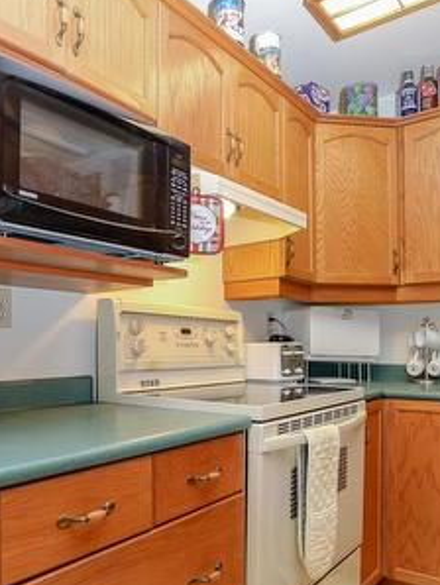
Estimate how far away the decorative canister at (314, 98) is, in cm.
249.1
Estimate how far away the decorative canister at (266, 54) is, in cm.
208.6
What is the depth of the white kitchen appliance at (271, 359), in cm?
224.4
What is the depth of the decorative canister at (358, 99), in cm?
259.4
